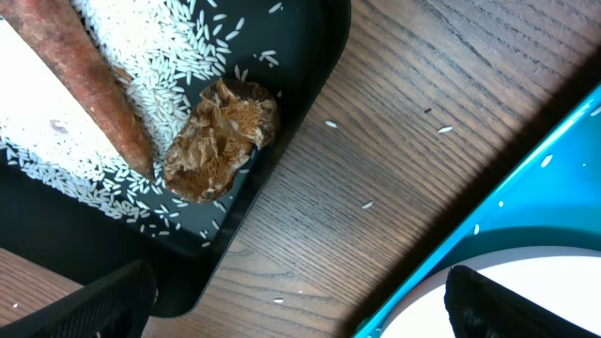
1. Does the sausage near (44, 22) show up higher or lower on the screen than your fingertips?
higher
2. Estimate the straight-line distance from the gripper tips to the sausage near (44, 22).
0.147 meters
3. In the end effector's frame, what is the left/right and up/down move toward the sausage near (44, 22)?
0.107 meters left / 0.072 meters up
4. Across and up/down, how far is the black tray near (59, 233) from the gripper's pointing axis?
0.138 meters left / 0.036 meters down
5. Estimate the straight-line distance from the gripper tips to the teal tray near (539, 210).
0.140 meters
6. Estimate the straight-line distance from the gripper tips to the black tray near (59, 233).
0.158 meters
